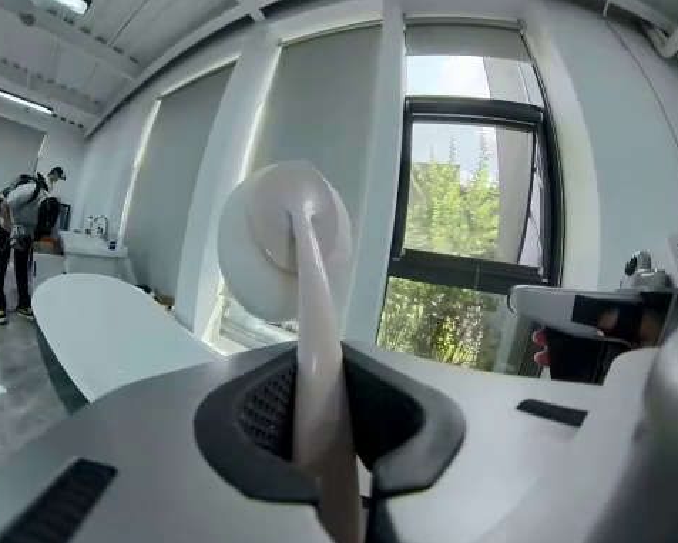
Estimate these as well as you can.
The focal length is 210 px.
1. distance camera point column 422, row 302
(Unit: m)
around 1.068 m
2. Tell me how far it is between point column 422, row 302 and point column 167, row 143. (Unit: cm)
around 256.1 cm
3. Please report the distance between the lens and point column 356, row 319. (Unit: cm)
around 79.8 cm
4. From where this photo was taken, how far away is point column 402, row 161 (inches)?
around 36.0 in
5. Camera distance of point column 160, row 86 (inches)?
around 57.0 in
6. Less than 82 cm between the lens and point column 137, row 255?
no
